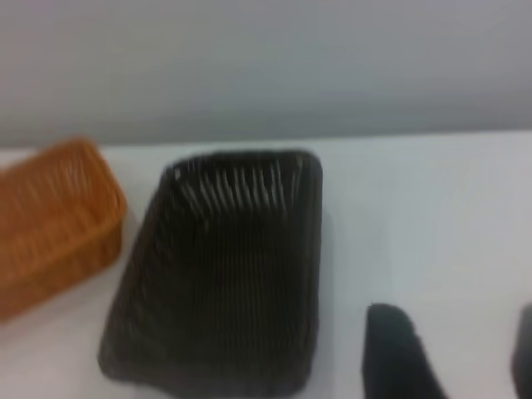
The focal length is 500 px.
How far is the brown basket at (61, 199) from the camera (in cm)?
64.5
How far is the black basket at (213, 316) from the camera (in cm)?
52.4
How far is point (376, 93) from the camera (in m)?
0.775
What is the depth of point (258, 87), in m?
0.782
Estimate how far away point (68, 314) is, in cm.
60.0
